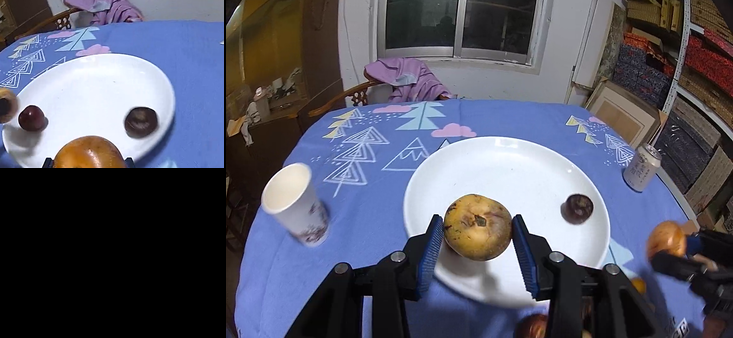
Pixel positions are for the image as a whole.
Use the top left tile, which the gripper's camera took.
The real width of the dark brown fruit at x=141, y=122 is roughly 4.2 cm.
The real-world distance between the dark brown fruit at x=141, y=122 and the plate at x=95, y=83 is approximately 14.4 cm.
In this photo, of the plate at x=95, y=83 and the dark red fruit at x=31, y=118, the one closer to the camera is the dark red fruit.
